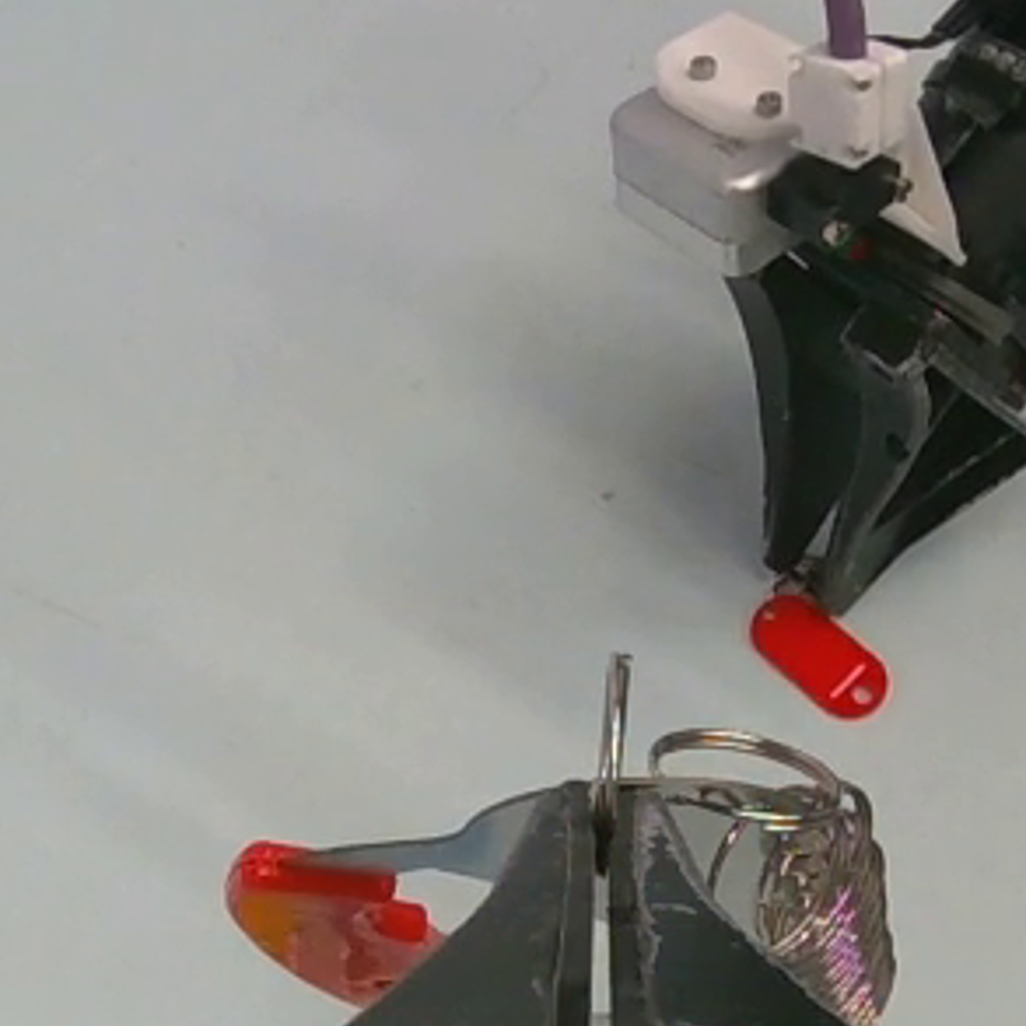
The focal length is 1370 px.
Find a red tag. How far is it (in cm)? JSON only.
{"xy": [817, 653], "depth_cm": 41.6}
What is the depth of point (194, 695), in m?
0.436
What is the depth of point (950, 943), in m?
0.374
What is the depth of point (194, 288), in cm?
52.1
